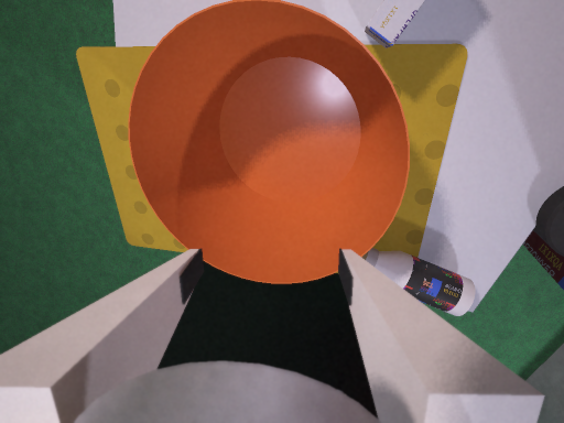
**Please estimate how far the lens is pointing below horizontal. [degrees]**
61

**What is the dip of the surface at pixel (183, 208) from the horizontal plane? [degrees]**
82

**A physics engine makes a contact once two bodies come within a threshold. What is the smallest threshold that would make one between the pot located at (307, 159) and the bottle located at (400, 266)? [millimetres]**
64

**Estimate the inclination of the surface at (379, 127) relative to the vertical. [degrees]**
20

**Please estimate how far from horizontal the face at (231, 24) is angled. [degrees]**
79

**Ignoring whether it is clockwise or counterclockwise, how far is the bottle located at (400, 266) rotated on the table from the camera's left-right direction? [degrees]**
19

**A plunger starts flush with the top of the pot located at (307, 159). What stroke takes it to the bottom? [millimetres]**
119

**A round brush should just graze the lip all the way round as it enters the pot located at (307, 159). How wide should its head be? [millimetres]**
229

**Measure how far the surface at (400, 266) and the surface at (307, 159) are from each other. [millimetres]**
165

